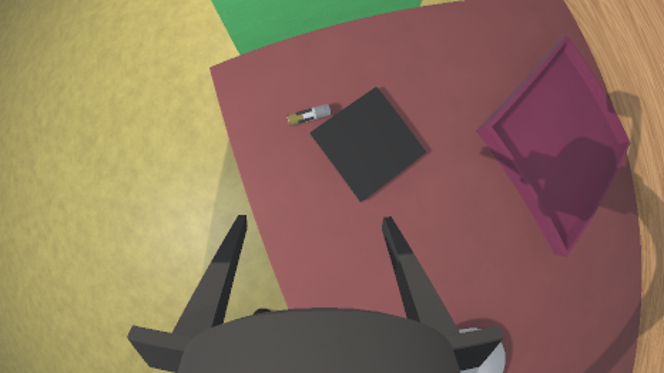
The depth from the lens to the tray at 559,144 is 365 millimetres.
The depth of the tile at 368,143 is 342 millimetres.
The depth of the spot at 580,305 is 361 millimetres.
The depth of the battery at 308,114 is 336 millimetres.
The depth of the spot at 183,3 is 1078 millimetres.
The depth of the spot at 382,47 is 359 millimetres.
